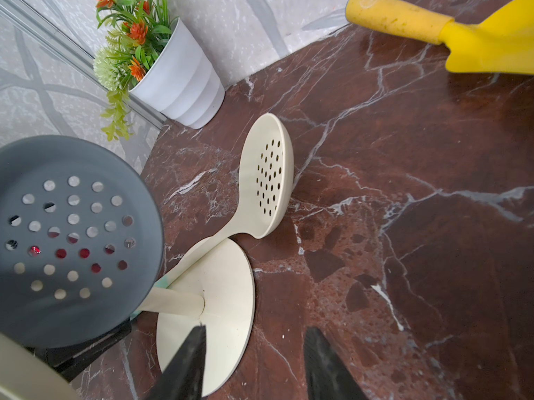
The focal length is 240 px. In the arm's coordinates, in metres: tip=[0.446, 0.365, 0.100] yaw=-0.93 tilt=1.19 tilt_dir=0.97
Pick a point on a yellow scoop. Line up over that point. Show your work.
Yellow scoop: pixel (504, 40)
Going straight down, the gripper lands at: (338, 353)
Gap right in the image ≈ 0.151 m
Gap up in the image ≈ 0.158 m
Image right, in the arm's axes = (cos(yaw), sin(yaw)) = (cos(-0.93), sin(-0.93)) = (0.598, -0.802)
Image up, in the arm's axes = (-sin(yaw), cos(yaw)) = (0.802, 0.598)
Move = gap right × image right + gap up × image up = 0.151 × (0.598, -0.802) + 0.158 × (0.802, 0.598) = (0.217, -0.027) m
Goal = tip + move = (0.446, 0.365) + (0.217, -0.027) = (0.663, 0.338) m
Distance to move = √(0.217² + (-0.027)²) = 0.219 m
Lined up before moving (within 0.02 m)? 0.219 ≥ 0.02, so no
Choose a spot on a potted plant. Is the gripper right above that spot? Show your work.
Potted plant: pixel (179, 87)
Going straight down, the gripper lands at: (338, 353)
Gap right in the image ≈ -0.140 m
Gap up in the image ≈ 0.317 m
Image right, in the arm's axes = (cos(yaw), sin(yaw)) = (cos(-0.93), sin(-0.93)) = (0.598, -0.802)
Image up, in the arm's axes = (-sin(yaw), cos(yaw)) = (0.802, 0.598)
Move = gap right × image right + gap up × image up = -0.140 × (0.598, -0.802) + 0.317 × (0.802, 0.598) = (0.171, 0.302) m
Goal = tip + move = (0.446, 0.365) + (0.171, 0.302) = (0.617, 0.667) m
Distance to move = √(0.171² + 0.302²) = 0.347 m
Lined up (within 0.02 m)? 0.347 ≥ 0.02, so no
